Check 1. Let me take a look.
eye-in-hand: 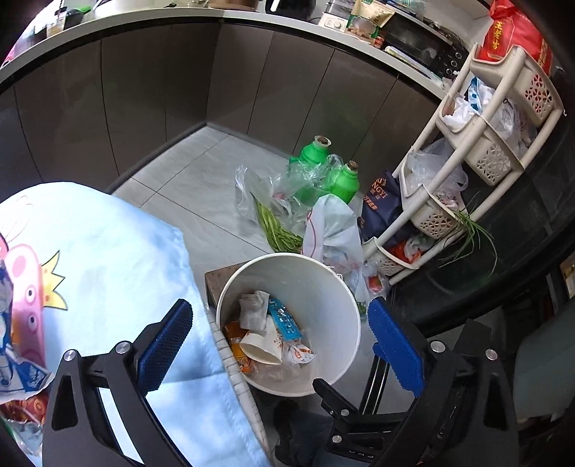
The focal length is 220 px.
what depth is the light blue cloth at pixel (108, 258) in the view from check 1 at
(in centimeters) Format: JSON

{"value_cm": 14.6}

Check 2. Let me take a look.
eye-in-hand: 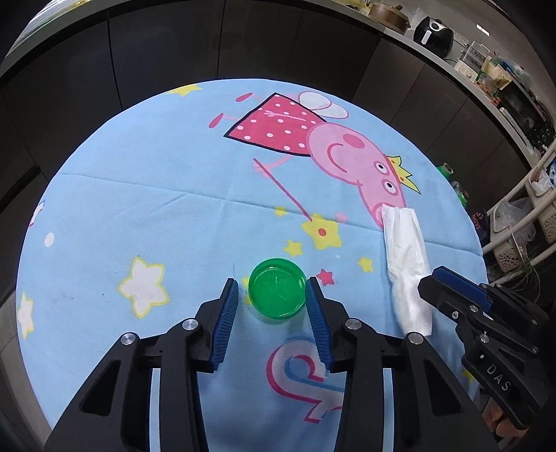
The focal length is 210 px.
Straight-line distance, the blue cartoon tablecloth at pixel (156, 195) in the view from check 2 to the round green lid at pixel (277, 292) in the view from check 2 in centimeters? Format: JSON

{"value_cm": 11.8}

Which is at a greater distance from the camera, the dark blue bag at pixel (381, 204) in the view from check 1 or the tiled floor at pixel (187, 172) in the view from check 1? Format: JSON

{"value": "tiled floor"}

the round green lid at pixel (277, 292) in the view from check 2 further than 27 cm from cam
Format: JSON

{"value": false}

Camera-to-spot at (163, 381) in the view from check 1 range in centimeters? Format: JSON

{"value_cm": 11.4}

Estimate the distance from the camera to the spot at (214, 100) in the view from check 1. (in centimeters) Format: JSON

{"value_cm": 108.2}

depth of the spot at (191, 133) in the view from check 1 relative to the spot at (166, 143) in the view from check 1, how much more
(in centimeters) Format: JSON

{"value_cm": 16.1}

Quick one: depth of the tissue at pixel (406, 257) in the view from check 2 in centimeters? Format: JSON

{"value_cm": 14.7}

